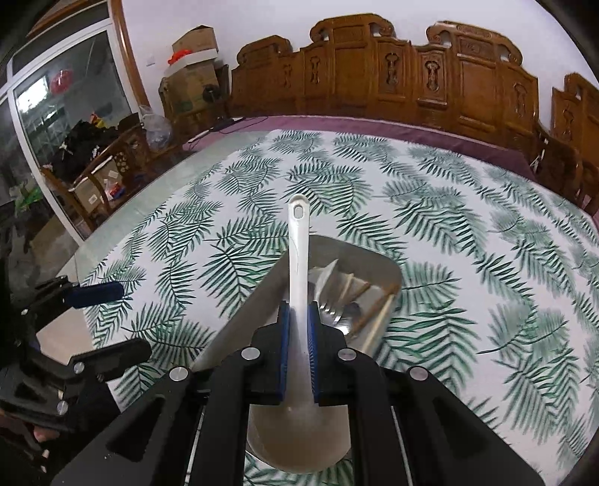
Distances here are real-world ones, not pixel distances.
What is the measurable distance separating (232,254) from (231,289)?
6.8 centimetres

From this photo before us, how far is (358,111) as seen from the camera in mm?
1144

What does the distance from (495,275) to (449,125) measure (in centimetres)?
103.1

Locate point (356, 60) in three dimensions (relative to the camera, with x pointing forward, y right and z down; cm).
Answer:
(98.4, 32.1, -104.0)

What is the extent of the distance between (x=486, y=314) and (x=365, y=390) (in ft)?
0.787

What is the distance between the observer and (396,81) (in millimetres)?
930

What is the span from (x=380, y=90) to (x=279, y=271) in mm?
1244

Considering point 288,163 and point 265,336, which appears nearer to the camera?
point 265,336

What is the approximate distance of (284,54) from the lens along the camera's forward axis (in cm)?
119.5

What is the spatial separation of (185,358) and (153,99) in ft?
7.522

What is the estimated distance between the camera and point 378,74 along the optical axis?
96.4 centimetres

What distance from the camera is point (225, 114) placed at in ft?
5.528

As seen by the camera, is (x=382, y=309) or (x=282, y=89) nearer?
(x=382, y=309)

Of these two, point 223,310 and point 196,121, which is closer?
point 223,310

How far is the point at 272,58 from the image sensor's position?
1.258m

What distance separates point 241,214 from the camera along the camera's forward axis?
410 millimetres

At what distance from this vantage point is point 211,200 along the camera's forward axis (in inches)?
18.76

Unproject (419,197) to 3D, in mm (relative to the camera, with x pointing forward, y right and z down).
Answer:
(364, 210, -82)

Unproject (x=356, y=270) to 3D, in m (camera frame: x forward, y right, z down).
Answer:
(0.256, 0.065, 0.031)

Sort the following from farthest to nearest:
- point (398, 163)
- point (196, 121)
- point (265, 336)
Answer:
point (196, 121), point (398, 163), point (265, 336)

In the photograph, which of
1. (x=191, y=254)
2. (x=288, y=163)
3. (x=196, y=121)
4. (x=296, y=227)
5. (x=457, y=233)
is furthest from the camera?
(x=196, y=121)

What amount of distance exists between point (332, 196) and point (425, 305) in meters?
0.247

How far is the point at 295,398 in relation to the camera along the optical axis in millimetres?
90
